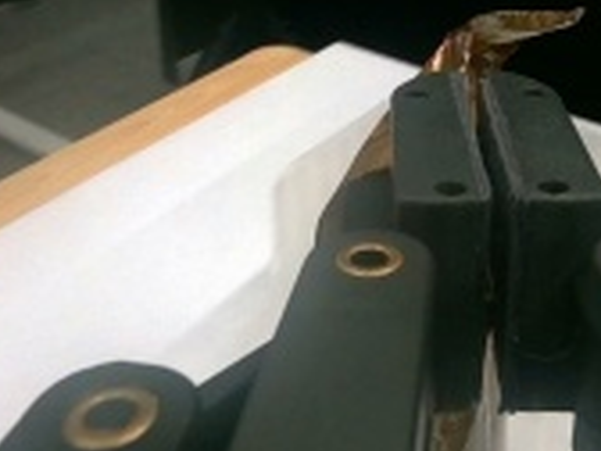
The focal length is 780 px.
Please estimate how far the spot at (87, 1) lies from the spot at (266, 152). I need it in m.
2.058 meters

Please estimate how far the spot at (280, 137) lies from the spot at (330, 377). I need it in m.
0.476 meters

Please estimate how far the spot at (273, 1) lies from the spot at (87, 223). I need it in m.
1.125 meters

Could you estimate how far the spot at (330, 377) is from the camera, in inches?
2.4 inches

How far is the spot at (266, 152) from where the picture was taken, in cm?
51.9 centimeters

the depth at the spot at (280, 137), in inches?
21.0 inches

